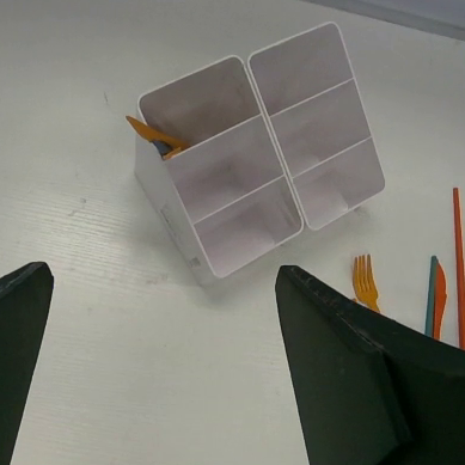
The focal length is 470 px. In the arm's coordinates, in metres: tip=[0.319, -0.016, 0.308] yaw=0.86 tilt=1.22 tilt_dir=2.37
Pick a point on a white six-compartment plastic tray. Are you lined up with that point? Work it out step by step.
White six-compartment plastic tray: at (282, 158)
Spot straight below the gripper: (122, 344)
Gap right in the image ≈ 0.121 m
Gap up in the image ≈ 0.142 m
Image right, in the arm's axes = (cos(yaw), sin(yaw)) = (cos(0.86), sin(0.86)) = (0.652, 0.758)
Image up, in the arm's axes = (-sin(yaw), cos(yaw)) = (-0.758, 0.652)
Move = gap right × image right + gap up × image up = 0.121 × (0.652, 0.758) + 0.142 × (-0.758, 0.652) = (-0.029, 0.184) m
Target = tip + move = (0.319, -0.016) + (-0.029, 0.184) = (0.290, 0.168) m
Distance to move = √((-0.029)² + 0.184²) = 0.186 m
Lined up (within 0.02 m)? 0.186 ≥ 0.02, so no
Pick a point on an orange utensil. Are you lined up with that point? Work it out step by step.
Orange utensil: at (441, 295)
Spot straight below the gripper: (122, 344)
Gap right in the image ≈ 0.324 m
Gap up in the image ≈ 0.051 m
Image right, in the arm's axes = (cos(yaw), sin(yaw)) = (cos(0.86), sin(0.86)) = (0.652, 0.758)
Image up, in the arm's axes = (-sin(yaw), cos(yaw)) = (-0.758, 0.652)
Move = gap right × image right + gap up × image up = 0.324 × (0.652, 0.758) + 0.051 × (-0.758, 0.652) = (0.173, 0.279) m
Target = tip + move = (0.319, -0.016) + (0.173, 0.279) = (0.492, 0.263) m
Distance to move = √(0.173² + 0.279²) = 0.328 m
Lined up (within 0.02 m)? 0.328 ≥ 0.02, so no
